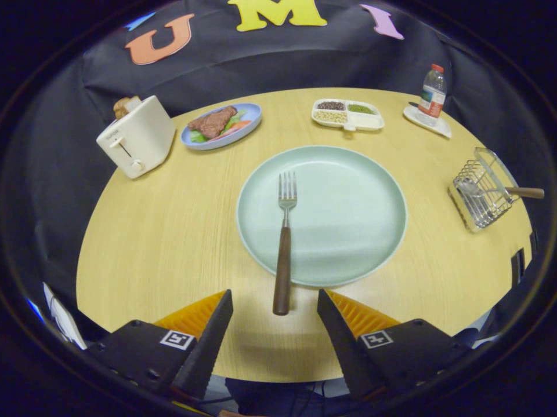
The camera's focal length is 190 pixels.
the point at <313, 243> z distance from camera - 20.7 centimetres
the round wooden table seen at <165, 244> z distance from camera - 24.2 centimetres
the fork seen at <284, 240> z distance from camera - 18.7 centimetres
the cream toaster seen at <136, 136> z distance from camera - 26.6 centimetres
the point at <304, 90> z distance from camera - 53.2 centimetres
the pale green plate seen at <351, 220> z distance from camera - 21.6 centimetres
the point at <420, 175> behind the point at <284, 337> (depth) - 9.5 centimetres
